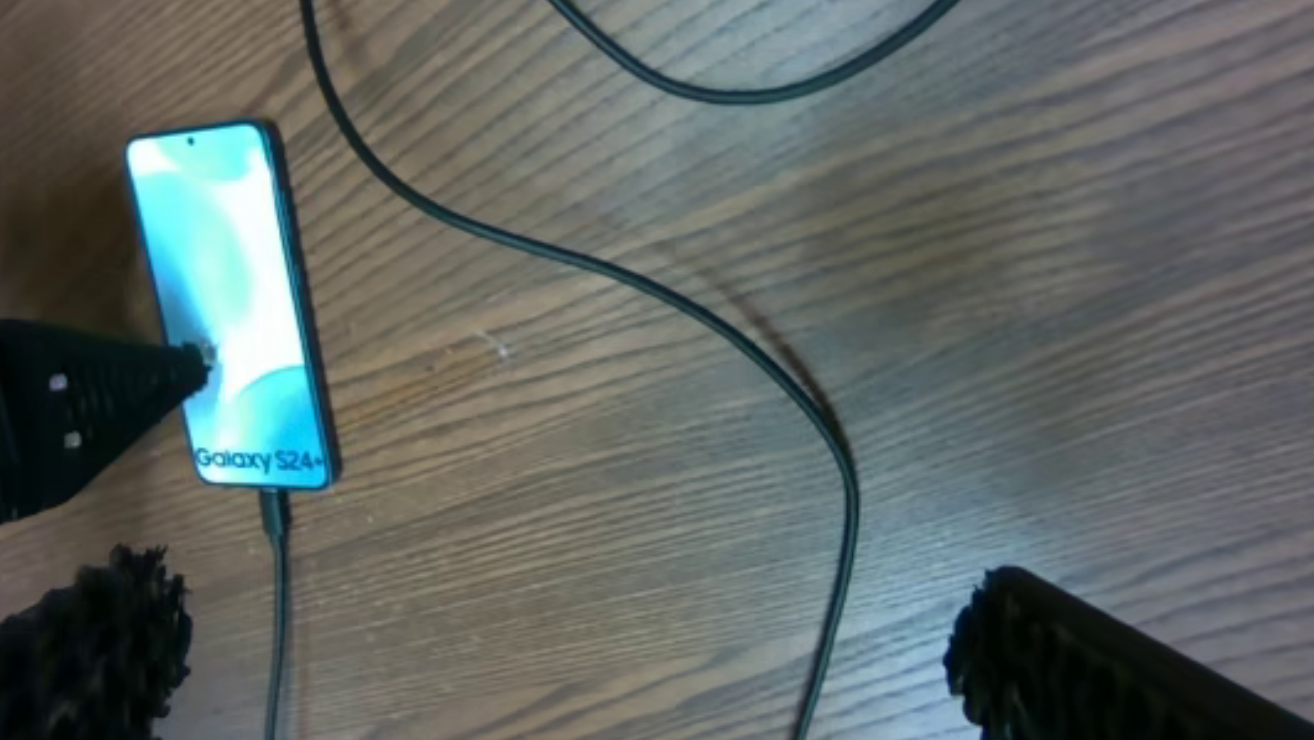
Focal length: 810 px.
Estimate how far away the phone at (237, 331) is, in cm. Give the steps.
Real size: about 15.7 cm
Edge pixels: (199, 127), (266, 487)
Size in pixels = sqrt((266 - 199)^2 + (487 - 127)^2) = 366 px
Depth = focal length * real size / size in pixels = 810 * 15.7 / 366 = 34.7 cm
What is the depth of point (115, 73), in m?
0.34
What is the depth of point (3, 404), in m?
0.26
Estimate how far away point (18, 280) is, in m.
0.39
